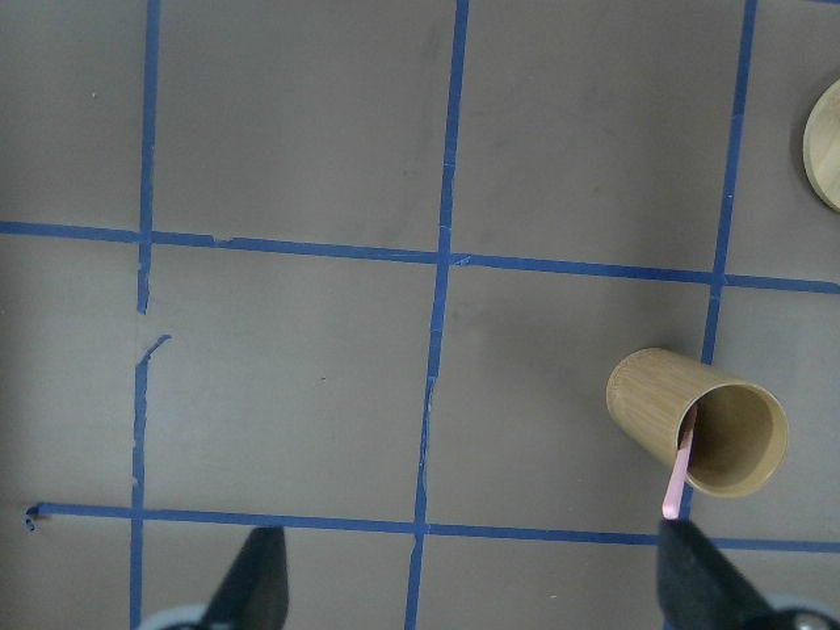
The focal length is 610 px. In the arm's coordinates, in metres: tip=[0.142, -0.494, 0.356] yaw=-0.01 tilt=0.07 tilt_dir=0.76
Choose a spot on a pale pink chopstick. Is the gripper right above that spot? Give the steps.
Pale pink chopstick: at (680, 466)
Spot straight below the gripper: (418, 356)
Offset right in the image ~ 0.157 m
Offset up in the image ~ -0.053 m
Image right, in the arm's axes = (cos(yaw), sin(yaw)) = (cos(-0.01), sin(-0.01)) = (1.000, -0.010)
Image up, in the arm's axes = (-sin(yaw), cos(yaw)) = (0.010, 1.000)
Move = offset right * image right + offset up * image up = 0.157 * (1.000, -0.010) + (-0.053) * (0.010, 1.000) = (0.156, -0.055) m
Goal = tip + move = (0.142, -0.494) + (0.156, -0.055) = (0.298, -0.549) m
Distance to move = sqrt(0.156**2 + (-0.055)**2) = 0.165 m
Lined up (within 0.02 m)? 0.165 >= 0.02, so no
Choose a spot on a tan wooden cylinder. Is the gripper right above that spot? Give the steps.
Tan wooden cylinder: at (654, 386)
Spot straight below the gripper: (418, 356)
Offset right in the image ~ 0.171 m
Offset up in the image ~ -0.017 m
Image right, in the arm's axes = (cos(yaw), sin(yaw)) = (cos(-0.01), sin(-0.01)) = (1.000, -0.010)
Image up, in the arm's axes = (-sin(yaw), cos(yaw)) = (0.010, 1.000)
Move = offset right * image right + offset up * image up = 0.171 * (1.000, -0.010) + (-0.017) * (0.010, 1.000) = (0.171, -0.019) m
Goal = tip + move = (0.142, -0.494) + (0.171, -0.019) = (0.313, -0.513) m
Distance to move = sqrt(0.171**2 + (-0.019)**2) = 0.172 m
Lined up (within 0.02 m)? 0.172 >= 0.02, so no
